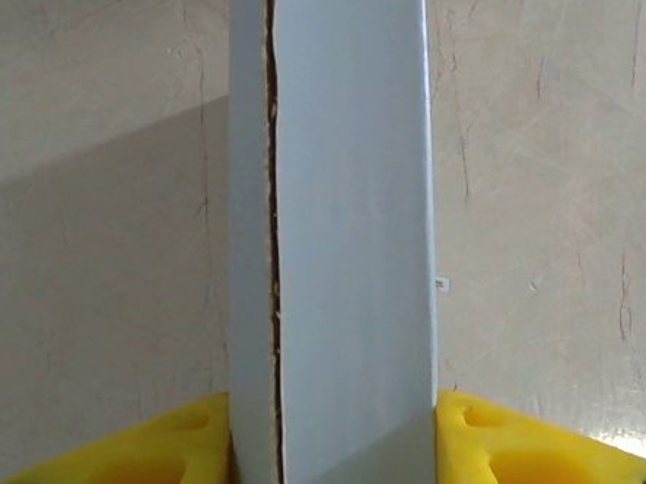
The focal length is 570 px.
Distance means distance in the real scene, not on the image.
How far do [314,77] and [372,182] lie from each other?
1.6 cm

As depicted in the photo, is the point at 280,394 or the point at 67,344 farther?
the point at 67,344

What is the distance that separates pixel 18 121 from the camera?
217 millimetres

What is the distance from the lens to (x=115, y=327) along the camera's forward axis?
0.210 metres

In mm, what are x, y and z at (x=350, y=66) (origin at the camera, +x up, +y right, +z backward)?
(24, 4, -77)

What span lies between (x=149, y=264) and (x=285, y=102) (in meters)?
0.152

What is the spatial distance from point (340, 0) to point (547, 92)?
17.1cm

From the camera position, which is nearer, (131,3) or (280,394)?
(280,394)

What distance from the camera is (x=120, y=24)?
8.71 inches

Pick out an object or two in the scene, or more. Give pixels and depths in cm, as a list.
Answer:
- box [346,149]: 7.6 cm

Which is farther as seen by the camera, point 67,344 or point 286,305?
point 67,344

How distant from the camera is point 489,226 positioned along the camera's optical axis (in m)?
0.216

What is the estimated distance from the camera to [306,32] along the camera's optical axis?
7.6 centimetres

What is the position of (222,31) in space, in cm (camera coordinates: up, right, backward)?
(8.3, -4.0, -22.2)

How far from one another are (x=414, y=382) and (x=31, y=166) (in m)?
0.191

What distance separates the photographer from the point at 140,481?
0.073m

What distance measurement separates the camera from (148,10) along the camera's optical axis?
0.222 meters

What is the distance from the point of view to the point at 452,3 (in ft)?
0.737
